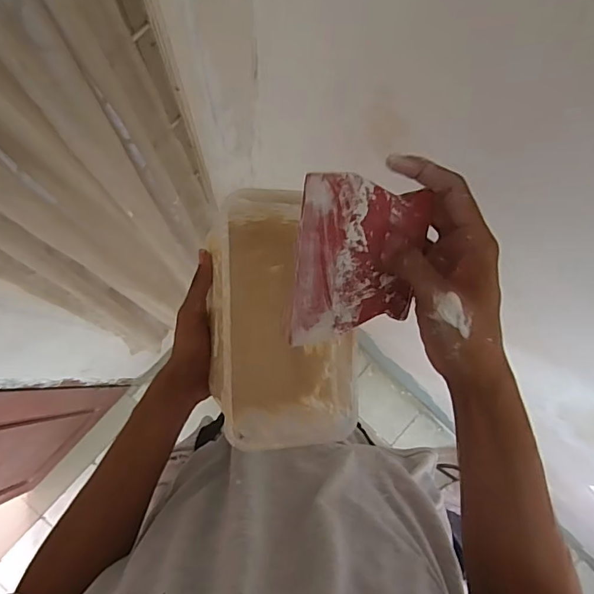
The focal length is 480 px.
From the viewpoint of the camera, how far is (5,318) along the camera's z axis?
0.79m

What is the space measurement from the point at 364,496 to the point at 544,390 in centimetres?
77.3

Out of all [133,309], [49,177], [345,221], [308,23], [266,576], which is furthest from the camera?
[133,309]

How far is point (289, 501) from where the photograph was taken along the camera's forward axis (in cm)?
38.3

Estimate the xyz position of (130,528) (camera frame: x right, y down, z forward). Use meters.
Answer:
(-0.156, 0.217, 0.427)

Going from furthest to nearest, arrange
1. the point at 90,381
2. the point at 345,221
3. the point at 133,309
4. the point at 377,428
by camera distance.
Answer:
1. the point at 377,428
2. the point at 90,381
3. the point at 133,309
4. the point at 345,221

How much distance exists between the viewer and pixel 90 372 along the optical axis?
138.1cm

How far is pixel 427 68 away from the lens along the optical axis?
0.61 m

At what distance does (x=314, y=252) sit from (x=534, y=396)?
0.94m

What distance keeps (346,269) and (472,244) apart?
86 millimetres

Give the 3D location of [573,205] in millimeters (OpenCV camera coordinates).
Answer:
(383, -125, 688)

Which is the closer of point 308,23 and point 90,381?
point 308,23

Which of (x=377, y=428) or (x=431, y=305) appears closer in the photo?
(x=431, y=305)

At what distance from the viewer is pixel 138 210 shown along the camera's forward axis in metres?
0.73

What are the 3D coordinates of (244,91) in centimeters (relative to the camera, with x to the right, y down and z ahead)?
(-9.9, -38.6, 92.6)

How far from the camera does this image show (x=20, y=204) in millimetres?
542

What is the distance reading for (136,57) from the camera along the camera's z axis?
0.60 metres

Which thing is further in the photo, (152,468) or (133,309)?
(133,309)

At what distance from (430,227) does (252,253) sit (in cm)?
17.5

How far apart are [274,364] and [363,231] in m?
0.19

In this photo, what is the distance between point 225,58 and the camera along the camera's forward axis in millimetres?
787

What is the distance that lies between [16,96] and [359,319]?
38.1 centimetres

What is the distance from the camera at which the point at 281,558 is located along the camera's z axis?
30.2cm
